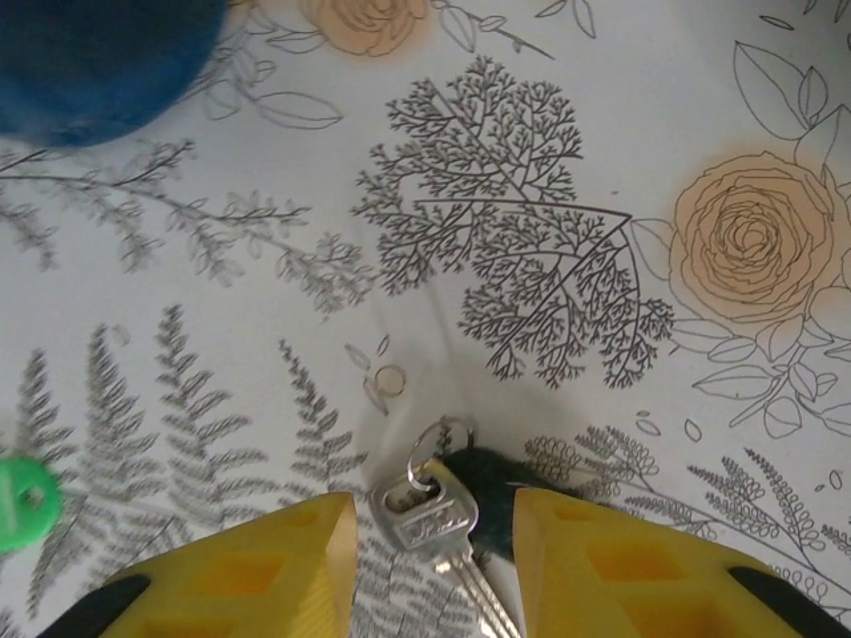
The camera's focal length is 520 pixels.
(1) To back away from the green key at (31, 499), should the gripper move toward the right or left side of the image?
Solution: Right.
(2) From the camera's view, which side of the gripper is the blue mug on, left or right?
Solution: Left.
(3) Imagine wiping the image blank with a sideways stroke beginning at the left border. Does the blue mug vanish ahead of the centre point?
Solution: Yes.
